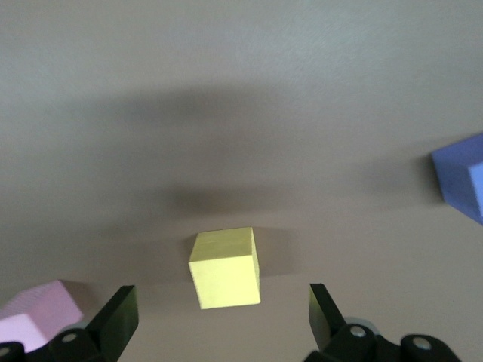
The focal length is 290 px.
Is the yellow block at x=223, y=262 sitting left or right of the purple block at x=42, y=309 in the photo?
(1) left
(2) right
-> (2) right
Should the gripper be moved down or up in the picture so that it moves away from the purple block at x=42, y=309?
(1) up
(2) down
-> (1) up
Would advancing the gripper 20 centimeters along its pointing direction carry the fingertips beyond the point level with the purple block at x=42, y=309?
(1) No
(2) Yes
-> (2) Yes
